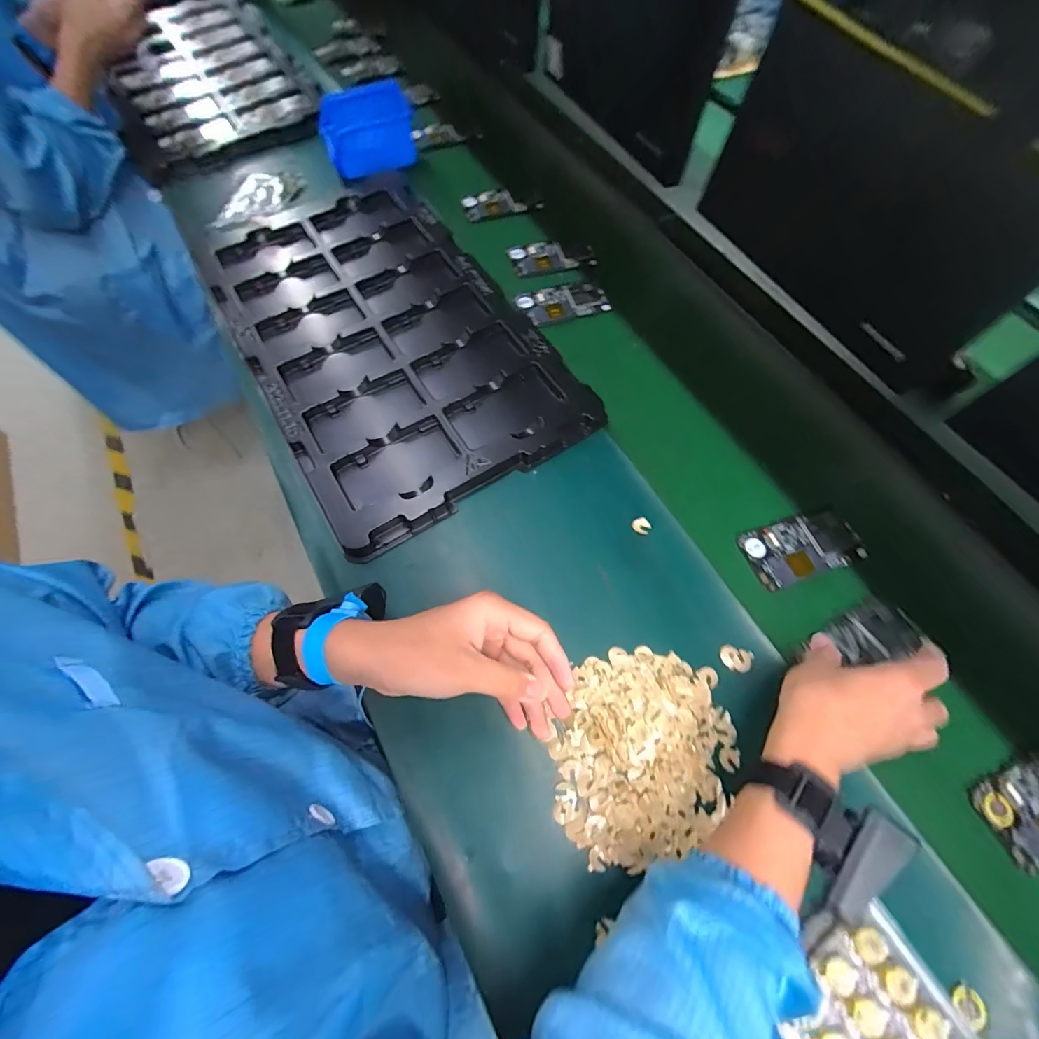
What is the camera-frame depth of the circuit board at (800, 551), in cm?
47.9
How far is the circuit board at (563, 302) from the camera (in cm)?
62.6
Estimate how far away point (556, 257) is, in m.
0.664
